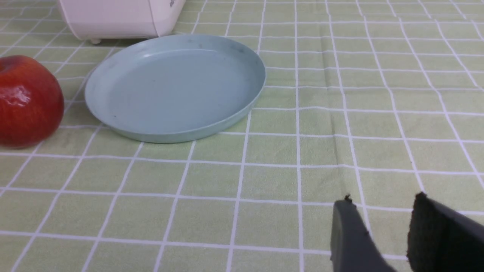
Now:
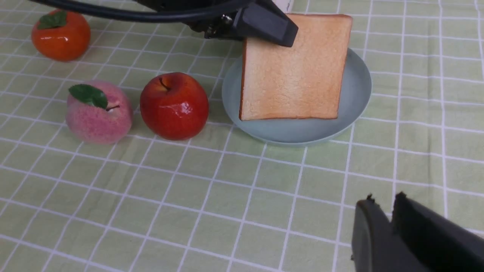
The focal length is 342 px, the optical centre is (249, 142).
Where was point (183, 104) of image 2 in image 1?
[17, 88]
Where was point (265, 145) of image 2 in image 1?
[141, 144]
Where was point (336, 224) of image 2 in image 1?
[230, 224]
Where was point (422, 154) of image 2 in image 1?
[327, 137]
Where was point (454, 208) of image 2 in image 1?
[369, 187]
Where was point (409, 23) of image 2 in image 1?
[301, 28]
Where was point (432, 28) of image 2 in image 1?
[324, 31]
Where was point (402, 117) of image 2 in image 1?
[301, 104]
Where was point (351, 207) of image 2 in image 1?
[249, 201]
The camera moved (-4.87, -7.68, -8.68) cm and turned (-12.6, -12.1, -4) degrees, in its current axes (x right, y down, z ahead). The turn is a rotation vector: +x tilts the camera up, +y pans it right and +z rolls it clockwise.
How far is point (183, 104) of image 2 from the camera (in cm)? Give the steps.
Match in image 1: (17, 88)
Lens distortion: small
With the camera's turn undone = (17, 88) rotated by (12.6, 12.1, 4) degrees = (107, 4)
Disparity in y = 4 - 104 = -100 px
Pixels from centre = 4 - 142 = -138 px
Depth = (focal length * move down - pixels from centre * move ahead) / disparity = (342 * (-7.68) - (-138) * (-8.68)) / (-100) = (-2626.56 - 1197.84) / (-100) = -3824.4 / (-100) = 38.2 cm
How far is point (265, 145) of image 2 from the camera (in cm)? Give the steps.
Match in image 1: (141, 144)
Lens distortion: small
With the camera's turn undone = (141, 144) rotated by (12.6, 12.1, 4) degrees = (218, 64)
Disparity in y = 64 - 145 = -81 px
Pixels from centre = 64 - 142 = -78 px
Depth = (focal length * move down - pixels from centre * move ahead) / disparity = (342 * (-7.68) - (-78) * (-8.68)) / (-81) = (-2626.56 - 677.04) / (-81) = -3303.6 / (-81) = 40.8 cm
